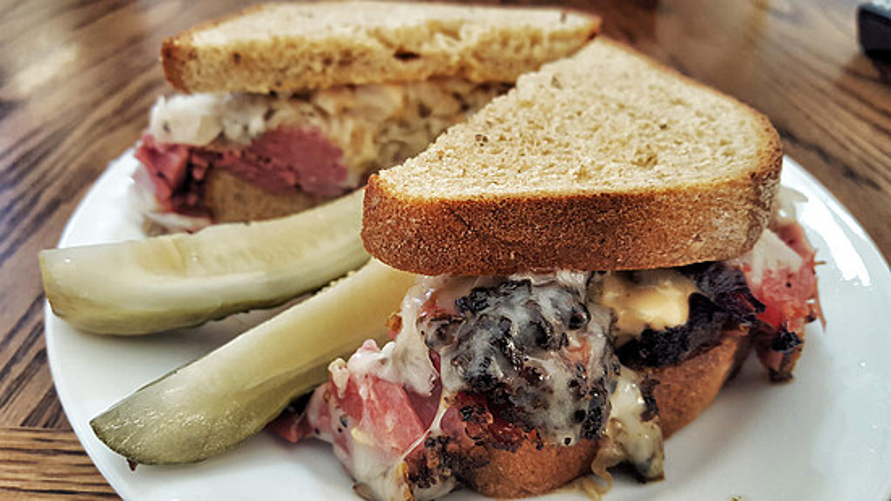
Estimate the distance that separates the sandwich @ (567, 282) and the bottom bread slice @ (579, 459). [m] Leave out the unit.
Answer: 0.044
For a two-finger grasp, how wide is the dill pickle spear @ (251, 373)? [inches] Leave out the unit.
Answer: 0.8
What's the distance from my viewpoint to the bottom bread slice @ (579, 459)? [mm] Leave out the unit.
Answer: 276
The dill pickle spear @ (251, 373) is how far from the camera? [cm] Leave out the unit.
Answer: 27.3
